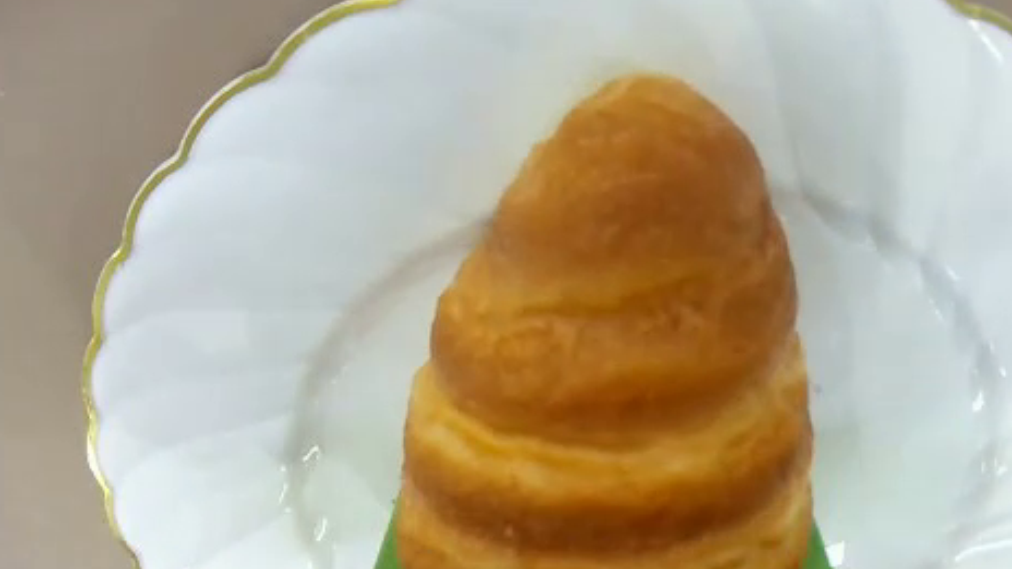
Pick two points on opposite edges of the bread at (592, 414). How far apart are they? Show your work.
True size ~ 5.5 cm
Edges: (406, 414), (808, 414)
Size in the image = 808 - 406 = 402 px
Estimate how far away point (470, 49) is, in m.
0.100
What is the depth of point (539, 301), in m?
0.091
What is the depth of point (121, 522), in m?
0.144
